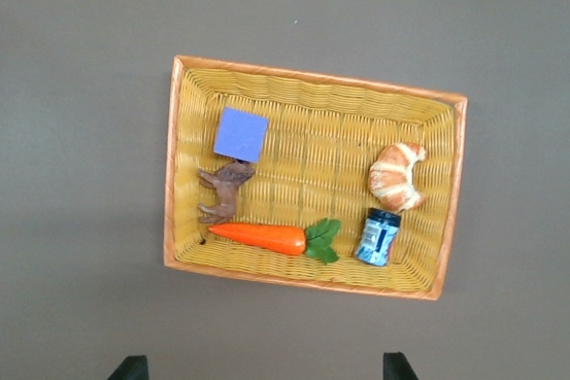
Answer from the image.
Input: Which direction, as seen by the camera, would carry the purple cube at (242, 130) toward the croissant rather than away from it: left or right?
Output: Right
Input: If only the left half of the picture were kept, would the croissant be cropped out?
Output: Yes
Input: In standard image coordinates, where y grows downward, which of the toy carrot or the purple cube at (242, 130) has the larger y value?
Output: The toy carrot
Input: When grasped by the same hand, would the orange-yellow basket at (331, 123) stick out further from the fingers than the purple cube at (242, 130)?
Output: Yes
